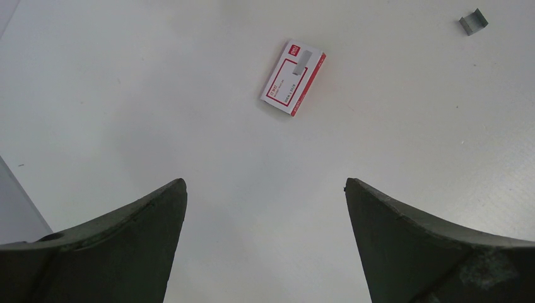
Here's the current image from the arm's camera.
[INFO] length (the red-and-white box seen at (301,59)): 0.068 metres
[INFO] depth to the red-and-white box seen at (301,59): 0.272 metres
